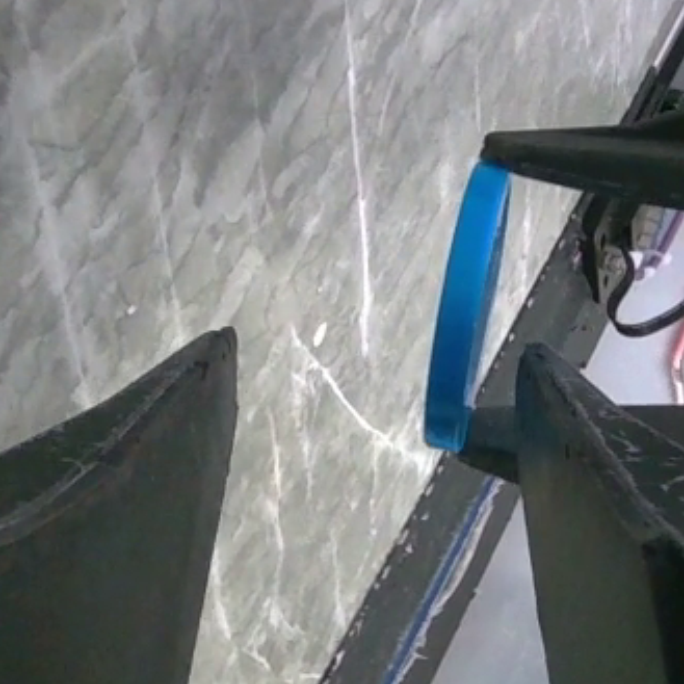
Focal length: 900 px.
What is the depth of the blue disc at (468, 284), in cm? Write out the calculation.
Physical size ≈ 4.8 cm
Opposite edges: (438, 447), (491, 167)
Apparent size = √((491 − 438)² + (447 − 167)²) = 285 px
Depth = focal length × physical size ÷ apparent size = 900 × 4.8 ÷ 285 = 15.2 cm
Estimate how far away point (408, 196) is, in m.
0.301
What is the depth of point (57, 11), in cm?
16.4
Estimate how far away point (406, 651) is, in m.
0.403
